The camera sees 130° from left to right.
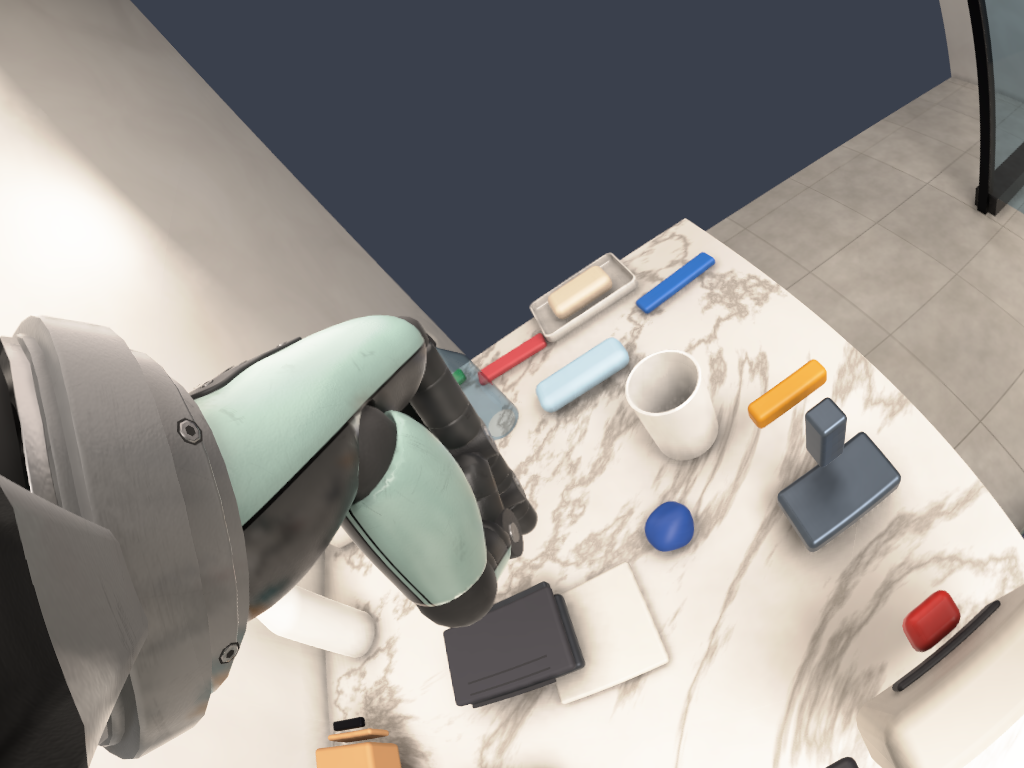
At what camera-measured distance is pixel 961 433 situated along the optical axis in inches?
33.49

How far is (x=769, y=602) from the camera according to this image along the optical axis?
1.011ft

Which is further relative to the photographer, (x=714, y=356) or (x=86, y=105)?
(x=86, y=105)

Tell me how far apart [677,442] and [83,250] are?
0.881m

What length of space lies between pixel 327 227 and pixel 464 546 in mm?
1633

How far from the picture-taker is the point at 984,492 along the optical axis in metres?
0.229

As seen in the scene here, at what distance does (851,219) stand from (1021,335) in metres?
0.916

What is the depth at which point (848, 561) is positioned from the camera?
286 millimetres

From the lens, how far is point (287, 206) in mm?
1253

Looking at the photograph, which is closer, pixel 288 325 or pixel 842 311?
pixel 288 325

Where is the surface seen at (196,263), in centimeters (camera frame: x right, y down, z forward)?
(-63.4, -24.2, 73.3)

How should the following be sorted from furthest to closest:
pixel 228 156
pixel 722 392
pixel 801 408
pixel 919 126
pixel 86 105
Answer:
1. pixel 919 126
2. pixel 228 156
3. pixel 86 105
4. pixel 722 392
5. pixel 801 408

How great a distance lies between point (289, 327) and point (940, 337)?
1.945 metres

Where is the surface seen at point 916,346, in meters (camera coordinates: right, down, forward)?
(1.344, -0.125, 1.074)

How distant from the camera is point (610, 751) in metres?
0.296

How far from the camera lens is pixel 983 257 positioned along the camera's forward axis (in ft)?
3.299

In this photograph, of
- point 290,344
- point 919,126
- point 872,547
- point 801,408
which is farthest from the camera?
point 919,126

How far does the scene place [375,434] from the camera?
0.283ft

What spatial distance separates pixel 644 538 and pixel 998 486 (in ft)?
4.123

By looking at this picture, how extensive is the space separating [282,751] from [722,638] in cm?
51.0

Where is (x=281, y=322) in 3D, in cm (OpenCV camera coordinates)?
(-51.9, -13.9, 92.2)

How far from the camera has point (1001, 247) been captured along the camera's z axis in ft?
3.144

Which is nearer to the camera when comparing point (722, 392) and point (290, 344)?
point (290, 344)
